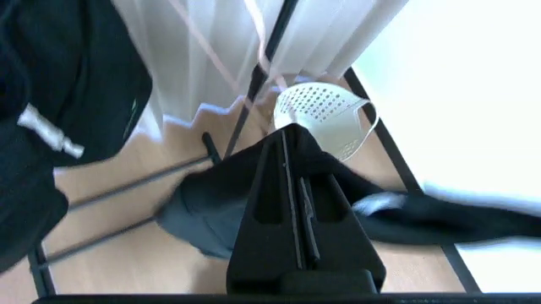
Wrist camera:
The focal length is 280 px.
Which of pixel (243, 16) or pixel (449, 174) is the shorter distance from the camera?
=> Pixel (243, 16).
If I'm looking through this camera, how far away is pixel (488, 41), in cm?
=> 102.1 centimeters.
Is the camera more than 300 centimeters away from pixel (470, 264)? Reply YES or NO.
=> NO.
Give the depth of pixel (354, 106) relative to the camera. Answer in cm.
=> 129.0 centimeters.
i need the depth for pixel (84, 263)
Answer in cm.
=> 106.9 centimeters.
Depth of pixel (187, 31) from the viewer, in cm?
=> 84.5 centimeters.
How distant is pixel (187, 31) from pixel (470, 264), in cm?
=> 163.1 centimeters.
